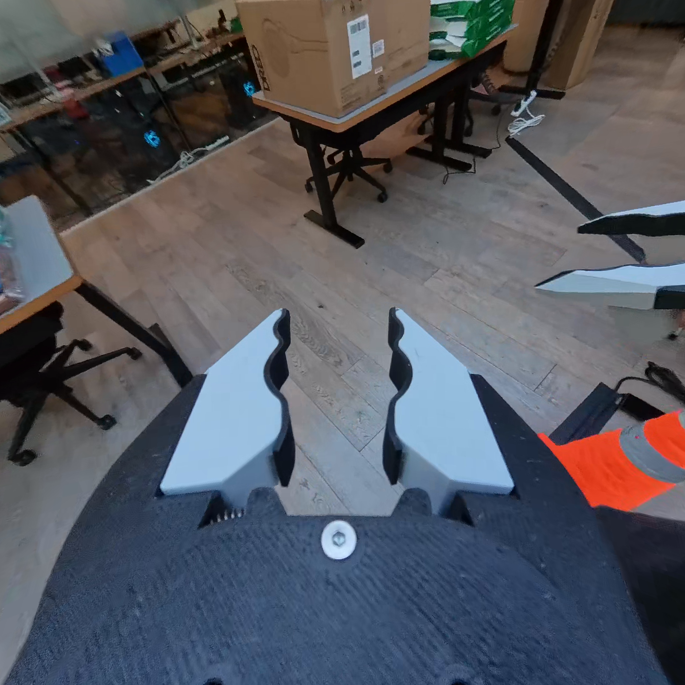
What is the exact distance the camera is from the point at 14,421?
1530 mm

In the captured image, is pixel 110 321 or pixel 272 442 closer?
pixel 272 442

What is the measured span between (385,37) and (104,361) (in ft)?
6.320

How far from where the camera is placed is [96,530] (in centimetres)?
5.5

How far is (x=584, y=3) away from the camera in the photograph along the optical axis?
2.088m

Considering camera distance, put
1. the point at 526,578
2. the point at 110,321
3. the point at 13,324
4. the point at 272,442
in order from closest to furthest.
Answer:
the point at 526,578 → the point at 272,442 → the point at 13,324 → the point at 110,321

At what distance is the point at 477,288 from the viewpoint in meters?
1.488

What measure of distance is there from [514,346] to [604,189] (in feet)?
4.291

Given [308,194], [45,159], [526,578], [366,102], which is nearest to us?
[526,578]

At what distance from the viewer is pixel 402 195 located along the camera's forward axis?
2043 millimetres

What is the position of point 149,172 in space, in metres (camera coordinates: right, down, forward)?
(-1.884, -1.664, 2.865)

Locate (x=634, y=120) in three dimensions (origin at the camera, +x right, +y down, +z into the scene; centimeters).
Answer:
(207.2, -157.9, 204.9)

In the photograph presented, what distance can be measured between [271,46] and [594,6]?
2.536 meters

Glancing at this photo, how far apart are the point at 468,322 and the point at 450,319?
83 mm

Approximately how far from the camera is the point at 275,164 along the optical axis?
2.647m

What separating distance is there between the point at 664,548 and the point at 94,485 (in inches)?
67.99

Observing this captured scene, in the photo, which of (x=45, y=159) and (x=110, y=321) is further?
(x=45, y=159)

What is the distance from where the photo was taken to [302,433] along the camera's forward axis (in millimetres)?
1231

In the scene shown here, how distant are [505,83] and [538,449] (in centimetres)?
394.3

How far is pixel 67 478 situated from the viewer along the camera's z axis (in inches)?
51.43

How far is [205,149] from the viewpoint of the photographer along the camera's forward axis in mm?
3044

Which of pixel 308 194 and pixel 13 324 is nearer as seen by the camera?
pixel 13 324

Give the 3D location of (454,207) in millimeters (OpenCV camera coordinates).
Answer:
(723, -875, 1878)
